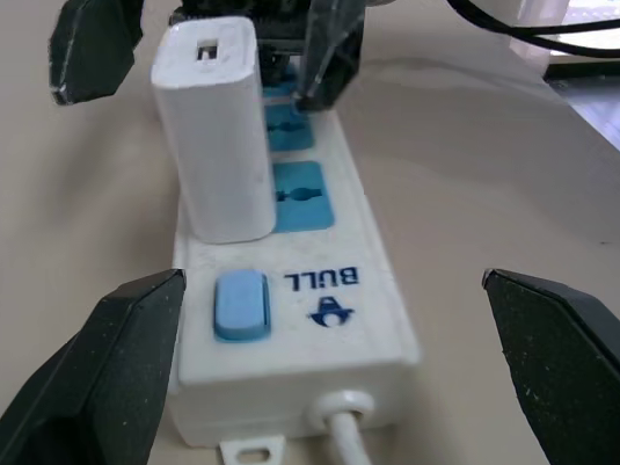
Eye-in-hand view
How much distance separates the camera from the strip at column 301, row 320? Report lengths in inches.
4.3
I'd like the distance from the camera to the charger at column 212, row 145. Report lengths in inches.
4.2
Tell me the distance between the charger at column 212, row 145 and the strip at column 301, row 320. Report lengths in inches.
1.8
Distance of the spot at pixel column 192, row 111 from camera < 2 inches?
no
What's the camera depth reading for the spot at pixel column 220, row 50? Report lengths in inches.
4.2
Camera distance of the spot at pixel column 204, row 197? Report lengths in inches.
4.6
